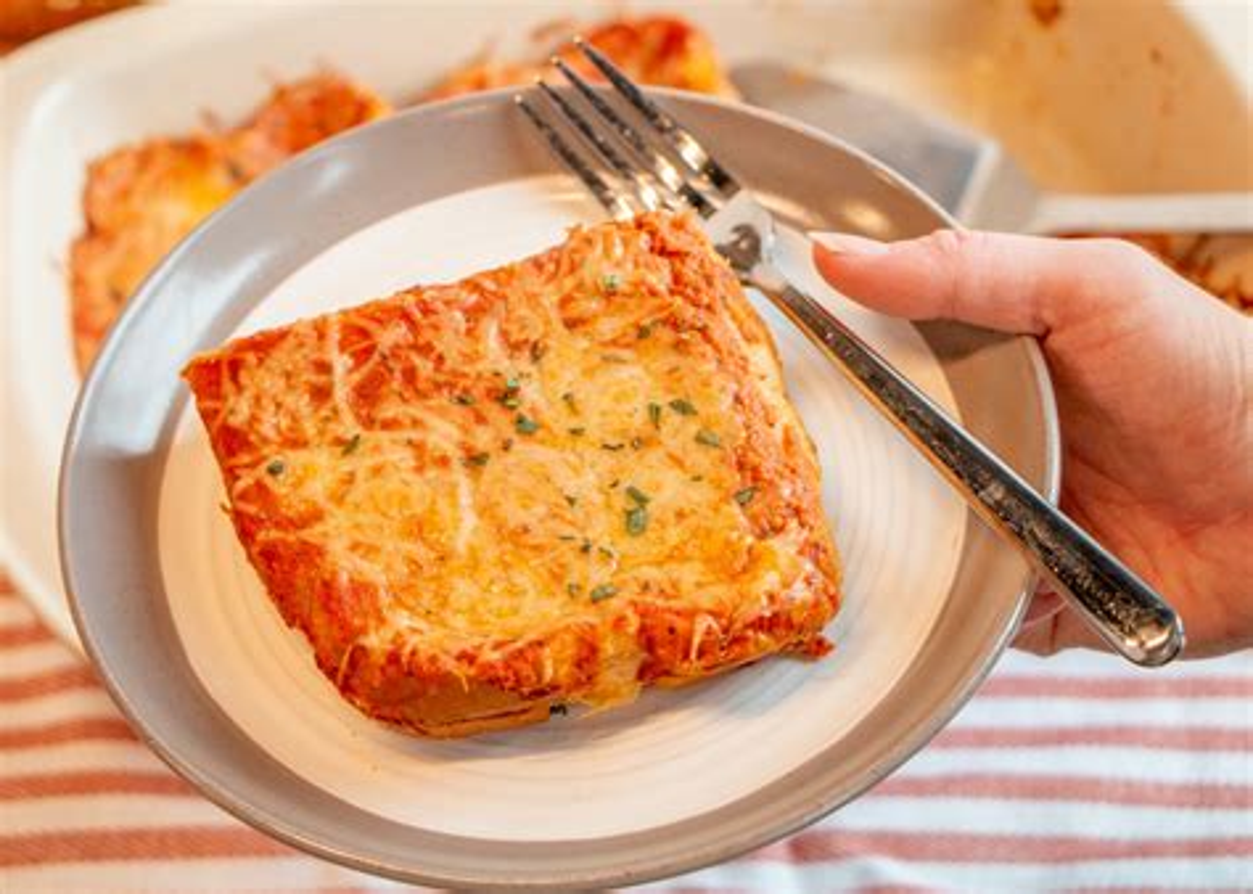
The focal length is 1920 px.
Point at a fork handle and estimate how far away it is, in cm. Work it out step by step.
Position in the image: (1000, 493)
Opposite edges: (757, 281), (1175, 651)
Apparent size = √((1175 - 757)² + (651 - 281)²) = 558 px
True size ≈ 10.8 cm
Distance = focal length · true size / apparent size = 1920 · 10.8 / 558 = 37.2 cm
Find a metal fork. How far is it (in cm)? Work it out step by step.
Position in the image: (749, 252)
Opposite edges: (553, 62), (1172, 654)
Apparent size = √((1172 - 553)² + (654 - 62)²) = 857 px
True size ≈ 18.1 cm
Distance = focal length · true size / apparent size = 1920 · 18.1 / 857 = 40.6 cm
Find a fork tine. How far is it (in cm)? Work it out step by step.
Position in the image: (662, 122)
Opposite edges: (574, 38), (736, 191)
Apparent size = √((736 - 574)² + (191 - 38)²) = 223 px
True size ≈ 5.0 cm
Distance = focal length · true size / apparent size = 1920 · 5.0 / 223 = 43.0 cm
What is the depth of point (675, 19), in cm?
59.1
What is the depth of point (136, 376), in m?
0.410
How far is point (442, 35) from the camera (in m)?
0.593
